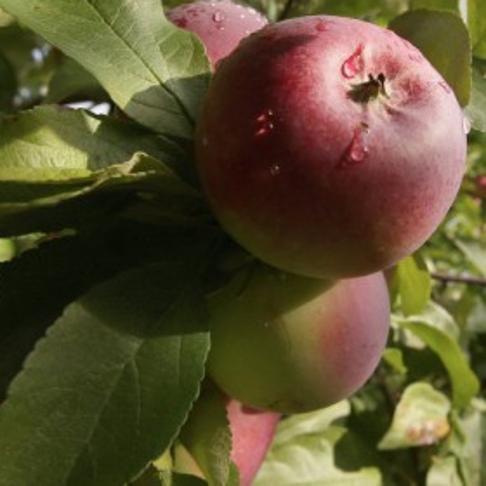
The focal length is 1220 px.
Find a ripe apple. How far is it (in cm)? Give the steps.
Pixel: (328, 148)
Edge pixels: (207, 96), (453, 197)
Size in the image = sqrt((453 - 207)^2 + (197 - 96)^2) = 266 px
Real size ≈ 7.9 cm
Distance from the camera = focal length * real size / size in the image = 1220 * 7.9 / 266 = 36.2 cm
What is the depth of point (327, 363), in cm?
41.2
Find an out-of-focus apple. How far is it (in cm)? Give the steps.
Pixel: (295, 337)
Edge pixels: (210, 349), (389, 325)
Size in the image = sqrt((389 - 210)^2 + (349 - 325)^2) = 181 px
Real size ≈ 6.0 cm
Distance from the camera = focal length * real size / size in the image = 1220 * 6.0 / 181 = 40.4 cm
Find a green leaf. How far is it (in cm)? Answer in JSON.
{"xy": [68, 150], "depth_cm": 36.2}
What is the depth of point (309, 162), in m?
0.355
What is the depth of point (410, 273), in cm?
47.3
